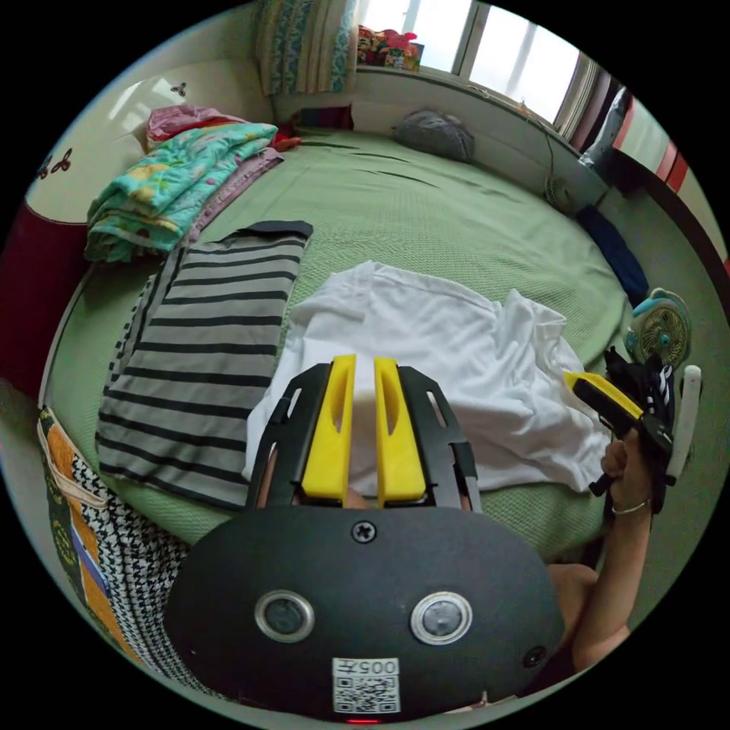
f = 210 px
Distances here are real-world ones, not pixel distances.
<question>need distance the spot at pixel <416, 348> to the spot at pixel <230, 484></question>
<answer>11.3 inches.</answer>
<question>Give me the depth of the spot at pixel <209, 362>.</question>
<answer>8.7 inches.</answer>
<question>How far away from the viewer does the spot at pixel <535, 496> sit?</question>
<answer>9.0 inches.</answer>
<question>I need to know if the spot at pixel <368, 217> is closer than 6 inches to the camera.</question>
<answer>No.</answer>
<question>Tell me the distance from the viewpoint to the spot at pixel <416, 348>.</question>
<answer>10.9 inches.</answer>
<question>Does the spot at pixel <230, 369> fall at a range of less than 6 inches from the camera?</question>
<answer>No.</answer>
<question>Give me the direct distance from the spot at pixel <209, 362> to the spot at pixel <290, 303>.</question>
<answer>5.3 inches.</answer>
